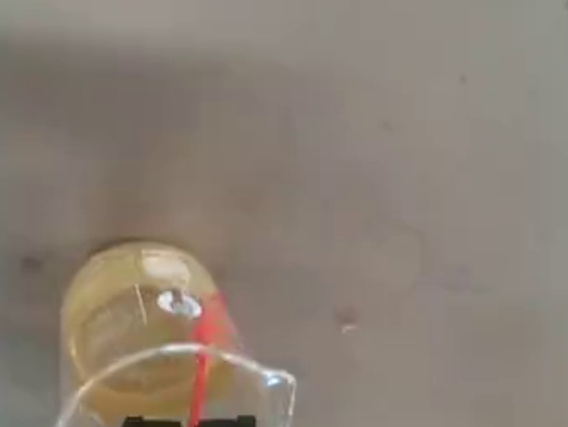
distance from camera to point (123, 308) in cm?
It's roughly 22.2 cm from the lens.
From where this photo was taken, how far away is point (50, 29) in cm?
About 23.9 cm from the camera.
does point (408, 409) sit closer to the lens than point (408, 160) does
True or false?
False.
Is point (50, 261) less than 12 cm out from the lens? True or false?
False.
distance from camera to point (349, 9) in cm?
Roughly 26.9 cm from the viewpoint.
How far is point (244, 34) from me, looking through this camera in cm?
The camera is 26.0 cm from point (244, 34).
